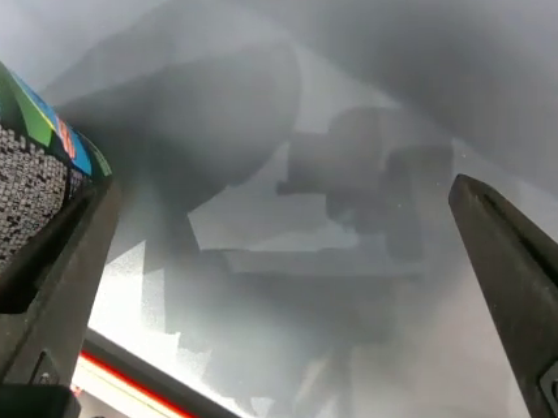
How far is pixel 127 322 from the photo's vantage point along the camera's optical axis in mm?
150

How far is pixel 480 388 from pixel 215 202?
121 millimetres

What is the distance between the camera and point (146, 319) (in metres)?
0.151

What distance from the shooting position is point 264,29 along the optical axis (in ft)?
0.570

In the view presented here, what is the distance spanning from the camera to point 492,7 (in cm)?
19.4

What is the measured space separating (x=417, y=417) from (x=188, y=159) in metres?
0.127

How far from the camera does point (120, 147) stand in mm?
158

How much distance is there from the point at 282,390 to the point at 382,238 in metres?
0.067

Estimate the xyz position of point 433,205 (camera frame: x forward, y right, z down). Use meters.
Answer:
(0.175, 0.061, -0.002)

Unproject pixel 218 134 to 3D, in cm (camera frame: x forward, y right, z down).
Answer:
(16.4, -2.4, -2.9)

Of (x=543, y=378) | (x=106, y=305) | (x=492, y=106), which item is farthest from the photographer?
(x=492, y=106)

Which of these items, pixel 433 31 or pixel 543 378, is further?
pixel 433 31

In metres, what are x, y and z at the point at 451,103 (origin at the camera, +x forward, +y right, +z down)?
(0.183, 0.071, -0.044)

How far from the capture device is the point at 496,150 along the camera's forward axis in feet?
0.602

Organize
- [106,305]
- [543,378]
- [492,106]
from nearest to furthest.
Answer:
[543,378]
[106,305]
[492,106]

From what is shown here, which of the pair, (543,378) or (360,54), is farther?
(360,54)

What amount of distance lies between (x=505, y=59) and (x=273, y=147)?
0.362 feet

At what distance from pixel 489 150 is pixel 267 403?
0.438 feet

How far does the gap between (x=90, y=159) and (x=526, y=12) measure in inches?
7.64

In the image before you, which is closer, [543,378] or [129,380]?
[543,378]

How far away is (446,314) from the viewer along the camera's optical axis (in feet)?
0.555

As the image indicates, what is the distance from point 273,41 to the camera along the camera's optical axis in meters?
0.174

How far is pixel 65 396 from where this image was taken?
0.062 meters
